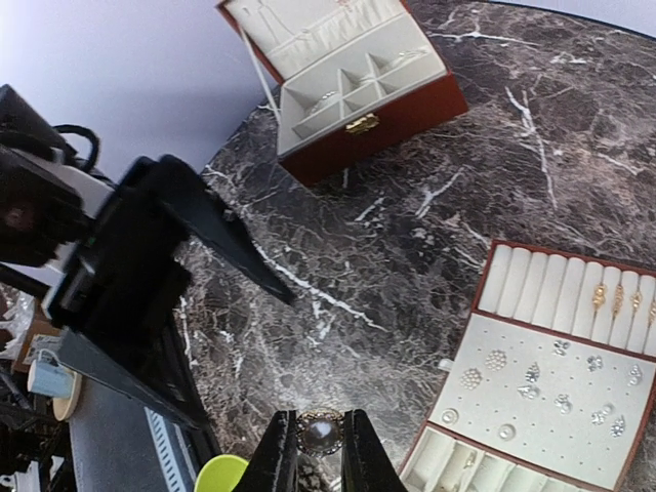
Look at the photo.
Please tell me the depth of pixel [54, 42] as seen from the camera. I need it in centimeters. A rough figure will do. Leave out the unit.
44

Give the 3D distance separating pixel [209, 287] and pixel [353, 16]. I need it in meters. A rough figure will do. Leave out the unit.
0.45

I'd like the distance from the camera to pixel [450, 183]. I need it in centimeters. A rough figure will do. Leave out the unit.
33

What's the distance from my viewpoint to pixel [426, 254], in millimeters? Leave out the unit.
317

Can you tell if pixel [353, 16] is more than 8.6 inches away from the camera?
Yes.

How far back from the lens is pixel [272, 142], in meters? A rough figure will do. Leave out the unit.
0.57

